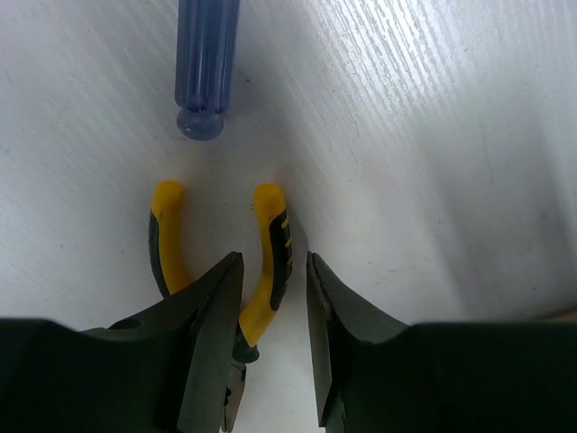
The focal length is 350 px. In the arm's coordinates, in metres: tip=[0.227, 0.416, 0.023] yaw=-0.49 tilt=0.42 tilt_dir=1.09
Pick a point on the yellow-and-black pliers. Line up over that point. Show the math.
Yellow-and-black pliers: at (169, 238)
Going straight down, the gripper lands at: (273, 261)
Error right in the image: about -0.041 m
Error up in the image: about 0.013 m
Image right, in the arm's axes = (cos(yaw), sin(yaw)) = (cos(-0.49), sin(-0.49)) = (0.882, -0.471)
Image up, in the arm's axes = (-sin(yaw), cos(yaw)) = (0.471, 0.882)
Move = error right * image right + error up * image up = -0.041 * (0.882, -0.471) + 0.013 * (0.471, 0.882) = (-0.030, 0.031) m
Goal = tip + move = (0.227, 0.416) + (-0.030, 0.031) = (0.197, 0.447) m
Distance to move = sqrt((-0.030)^2 + 0.031^2) = 0.043 m
Lined up to begin with (within 0.02 m)? 0.043 >= 0.02, so no
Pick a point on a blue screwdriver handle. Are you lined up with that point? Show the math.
Blue screwdriver handle: at (206, 63)
Going straight down, the gripper lands at: (273, 261)
Error right in the image: about -0.020 m
Error up in the image: about 0.076 m
Image right, in the arm's axes = (cos(yaw), sin(yaw)) = (cos(-0.49), sin(-0.49)) = (0.882, -0.471)
Image up, in the arm's axes = (-sin(yaw), cos(yaw)) = (0.471, 0.882)
Move = error right * image right + error up * image up = -0.020 * (0.882, -0.471) + 0.076 * (0.471, 0.882) = (0.018, 0.076) m
Goal = tip + move = (0.227, 0.416) + (0.018, 0.076) = (0.245, 0.492) m
Distance to move = sqrt(0.018^2 + 0.076^2) = 0.078 m
Lined up (within 0.02 m)? 0.078 >= 0.02, so no
